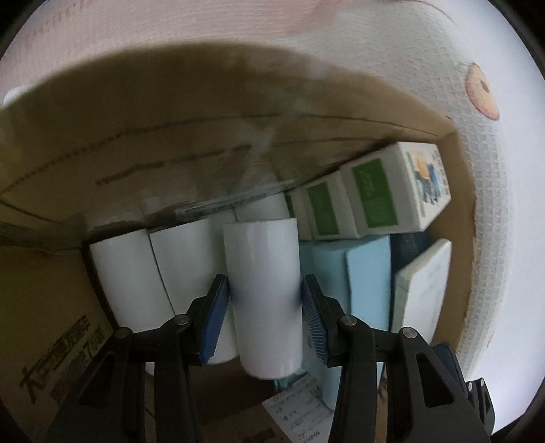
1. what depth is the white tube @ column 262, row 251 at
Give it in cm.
9.6 cm
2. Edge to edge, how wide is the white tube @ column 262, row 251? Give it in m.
0.036 m
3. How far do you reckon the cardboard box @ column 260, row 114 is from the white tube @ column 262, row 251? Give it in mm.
62 mm
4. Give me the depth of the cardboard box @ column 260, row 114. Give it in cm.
4.9 cm
